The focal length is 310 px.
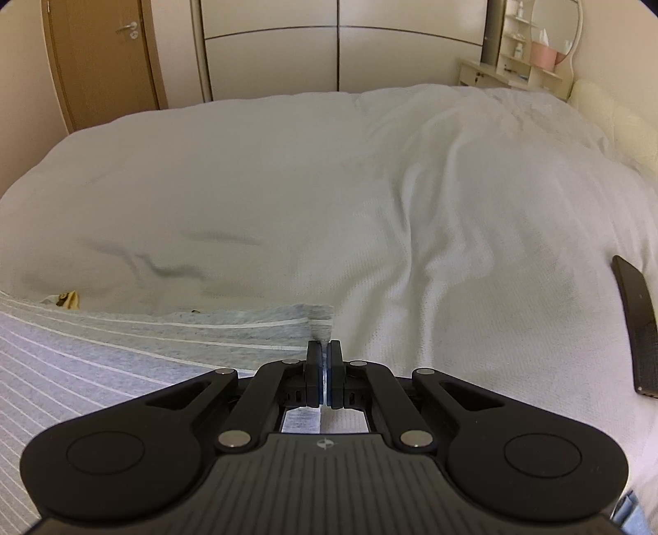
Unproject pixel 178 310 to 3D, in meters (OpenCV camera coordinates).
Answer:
(-0.160, 0.031, 0.302)

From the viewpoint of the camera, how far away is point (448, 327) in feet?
0.837

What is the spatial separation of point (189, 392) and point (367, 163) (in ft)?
1.481

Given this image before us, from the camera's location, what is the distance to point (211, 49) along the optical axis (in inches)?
50.83

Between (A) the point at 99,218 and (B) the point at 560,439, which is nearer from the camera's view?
(B) the point at 560,439

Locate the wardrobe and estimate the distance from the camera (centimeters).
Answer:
(337, 45), 134.6 centimeters

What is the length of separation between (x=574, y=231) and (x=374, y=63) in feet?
5.492

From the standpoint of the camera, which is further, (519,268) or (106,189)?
(106,189)

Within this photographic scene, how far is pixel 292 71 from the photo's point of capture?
4.769 ft

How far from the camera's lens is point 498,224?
0.962 ft

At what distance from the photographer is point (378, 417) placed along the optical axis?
7.1 centimetres

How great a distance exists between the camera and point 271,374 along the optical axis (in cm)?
9.1

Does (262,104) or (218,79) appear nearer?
(262,104)

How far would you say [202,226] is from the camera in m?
0.386

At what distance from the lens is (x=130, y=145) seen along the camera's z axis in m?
0.613

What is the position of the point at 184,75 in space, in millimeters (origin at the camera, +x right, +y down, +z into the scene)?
(-852, -1225, 1379)

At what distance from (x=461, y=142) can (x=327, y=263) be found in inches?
11.04

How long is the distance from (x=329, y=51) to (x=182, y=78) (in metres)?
0.881
